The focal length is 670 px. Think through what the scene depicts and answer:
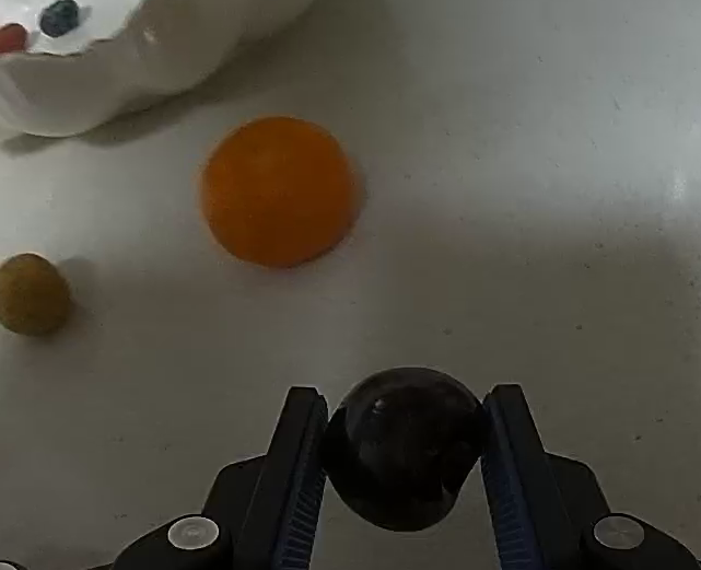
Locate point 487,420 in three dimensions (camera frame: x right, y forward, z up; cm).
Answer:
(2.3, 11.2, -2.3)

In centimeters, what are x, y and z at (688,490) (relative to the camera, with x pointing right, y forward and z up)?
(7.9, 14.1, -5.1)

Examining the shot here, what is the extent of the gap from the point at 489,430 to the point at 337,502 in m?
0.06

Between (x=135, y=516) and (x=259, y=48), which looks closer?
(x=135, y=516)

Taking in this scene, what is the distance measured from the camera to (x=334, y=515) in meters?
0.16

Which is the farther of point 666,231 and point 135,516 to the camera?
point 666,231

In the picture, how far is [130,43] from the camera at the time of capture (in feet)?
0.64

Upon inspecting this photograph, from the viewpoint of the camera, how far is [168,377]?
188 mm

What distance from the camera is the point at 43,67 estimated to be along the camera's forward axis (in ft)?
0.62

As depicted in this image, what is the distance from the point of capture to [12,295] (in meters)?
0.19

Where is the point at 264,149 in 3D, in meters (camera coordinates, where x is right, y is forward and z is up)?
(-0.024, 0.185, 0.038)

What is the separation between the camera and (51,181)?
0.25m

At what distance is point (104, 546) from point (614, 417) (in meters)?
0.14

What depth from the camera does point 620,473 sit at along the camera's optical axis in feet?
0.49

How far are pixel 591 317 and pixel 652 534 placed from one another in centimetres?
10.5

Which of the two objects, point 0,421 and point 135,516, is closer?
point 135,516

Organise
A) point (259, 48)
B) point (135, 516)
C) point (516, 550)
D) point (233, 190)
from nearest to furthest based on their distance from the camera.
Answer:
point (516, 550) < point (135, 516) < point (233, 190) < point (259, 48)

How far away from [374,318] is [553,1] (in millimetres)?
173

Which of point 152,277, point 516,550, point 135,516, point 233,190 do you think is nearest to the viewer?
point 516,550

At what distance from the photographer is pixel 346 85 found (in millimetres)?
251

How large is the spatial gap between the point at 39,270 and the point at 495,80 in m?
0.17

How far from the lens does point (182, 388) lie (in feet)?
0.61

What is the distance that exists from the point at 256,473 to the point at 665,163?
16.9cm
